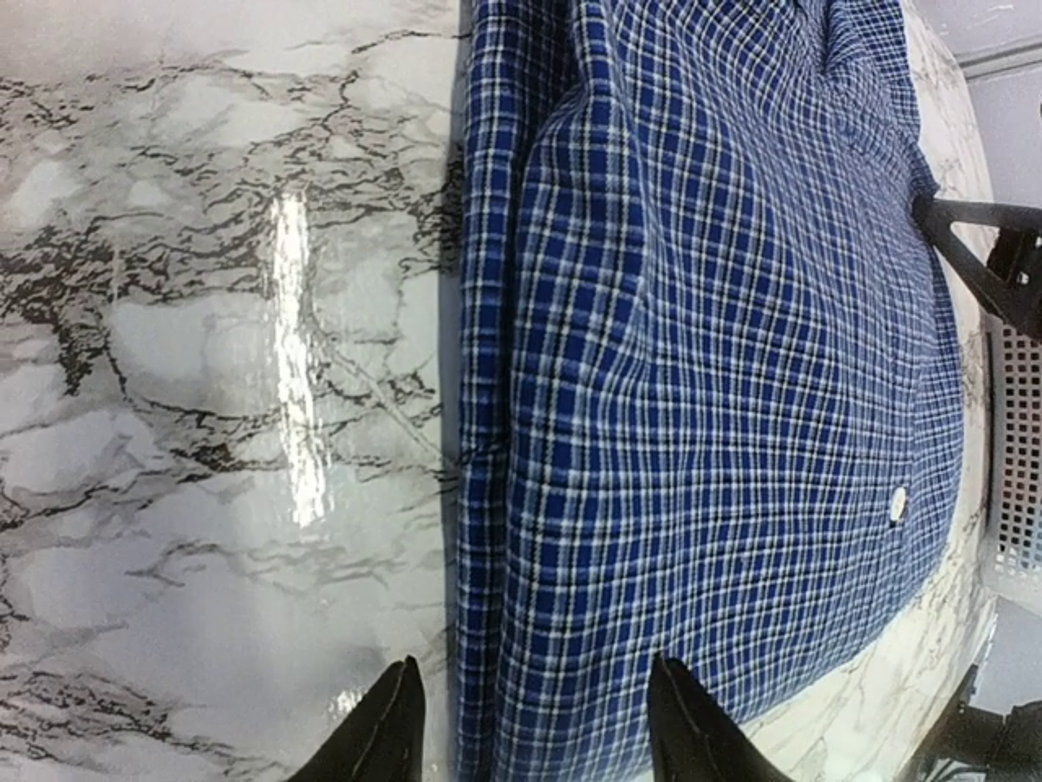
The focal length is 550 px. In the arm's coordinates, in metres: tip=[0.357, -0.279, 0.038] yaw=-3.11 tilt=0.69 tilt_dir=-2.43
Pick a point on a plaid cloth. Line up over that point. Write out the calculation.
Plaid cloth: at (710, 346)
Going straight down, the gripper lands at: (515, 671)
Gap right in the image: about 0.057 m
Gap up in the image: about 0.065 m
Image right, in the arm's axes = (cos(yaw), sin(yaw)) = (cos(-3.11), sin(-3.11)) = (-1.000, -0.032)
Image up, in the arm's axes = (-sin(yaw), cos(yaw)) = (0.032, -1.000)
Move = gap right * image right + gap up * image up = 0.057 * (-1.000, -0.032) + 0.065 * (0.032, -1.000) = (-0.055, -0.067) m
New position = tip + move = (0.357, -0.279) + (-0.055, -0.067) = (0.302, -0.346) m
Length of the move = sqrt((-0.055)^2 + (-0.067)^2) = 0.087 m
Lined up to begin with (within 0.02 m)? 0.087 >= 0.02, so no
